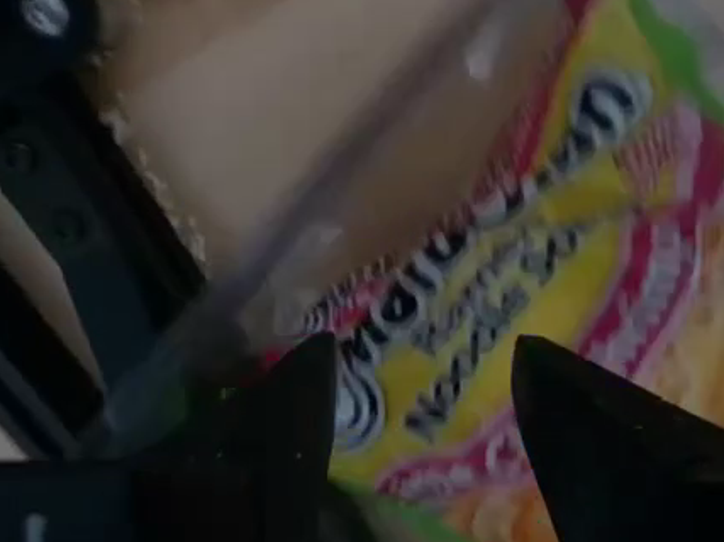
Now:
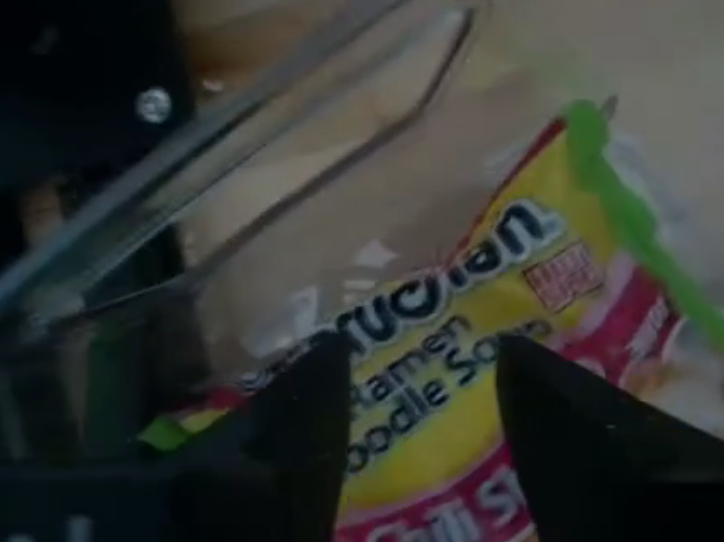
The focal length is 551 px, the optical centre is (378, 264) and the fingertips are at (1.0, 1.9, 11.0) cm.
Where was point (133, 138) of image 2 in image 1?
[37, 61]
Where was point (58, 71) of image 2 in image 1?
out of view
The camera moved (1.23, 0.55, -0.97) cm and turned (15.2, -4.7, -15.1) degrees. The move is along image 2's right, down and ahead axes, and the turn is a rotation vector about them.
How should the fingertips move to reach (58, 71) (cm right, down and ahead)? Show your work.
Same point in image 1: out of view, so can't triangulate
Depth ≈ 15.8 cm
Right of the camera = (x − centre x) × depth ÷ focal length = (58 − 378) × 15.8 ÷ 551 = -9.2 cm
Down from the camera = (y − centre y) × depth ÷ focal length = (71 − 264) × 15.8 ÷ 551 = -5.5 cm
Offset = (right, down, depth) − fingertips = (-9.2, -5.5, 15.8) − (1.0, 1.9, 11.0) = (-10.2, -7.4, 4.8) cm
If I closed now, would that point be between the fingertips? no
